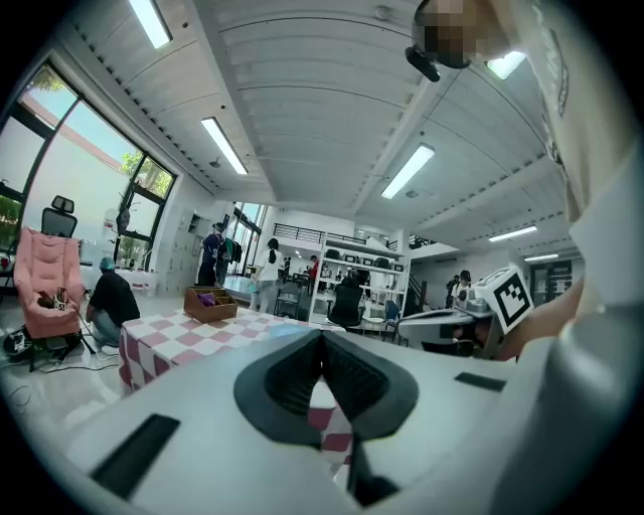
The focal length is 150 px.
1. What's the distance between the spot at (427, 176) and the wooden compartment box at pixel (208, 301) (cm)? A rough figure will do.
306 cm
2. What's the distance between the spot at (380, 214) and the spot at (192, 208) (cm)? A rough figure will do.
477 cm
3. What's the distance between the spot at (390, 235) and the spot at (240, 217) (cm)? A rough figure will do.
554 cm
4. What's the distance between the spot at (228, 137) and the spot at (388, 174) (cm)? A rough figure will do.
270 cm
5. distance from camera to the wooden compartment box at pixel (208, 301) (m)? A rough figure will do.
0.53 m
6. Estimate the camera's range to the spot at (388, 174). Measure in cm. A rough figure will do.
226 cm
